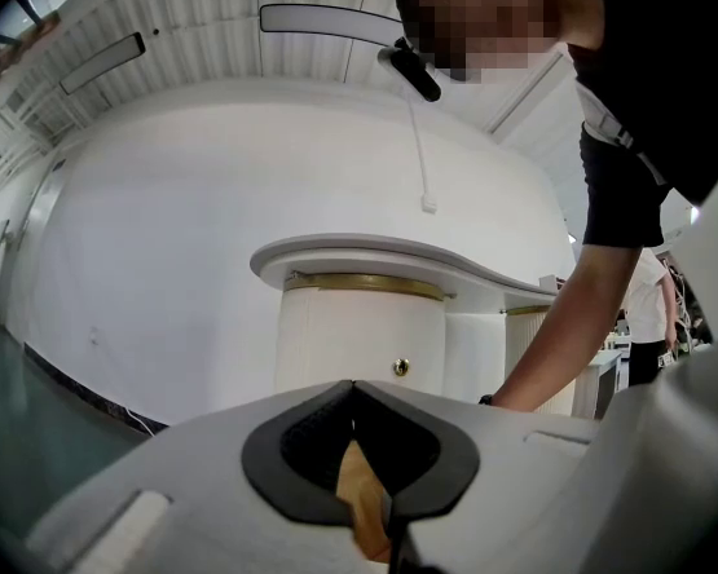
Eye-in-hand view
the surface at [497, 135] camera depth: 1.589 m.
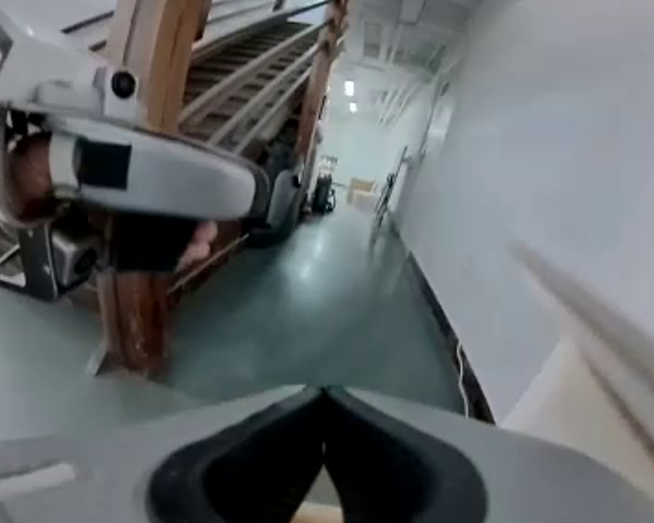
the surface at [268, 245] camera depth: 2.133 m.
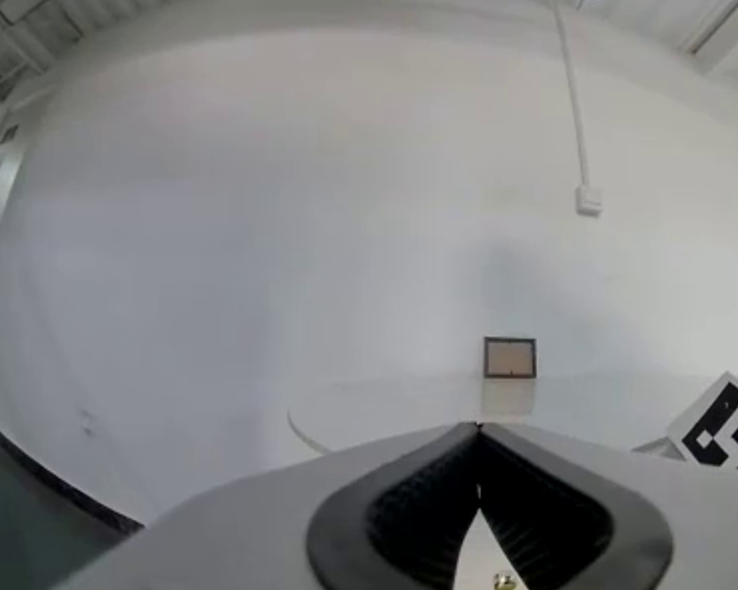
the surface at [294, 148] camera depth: 1.075 m.
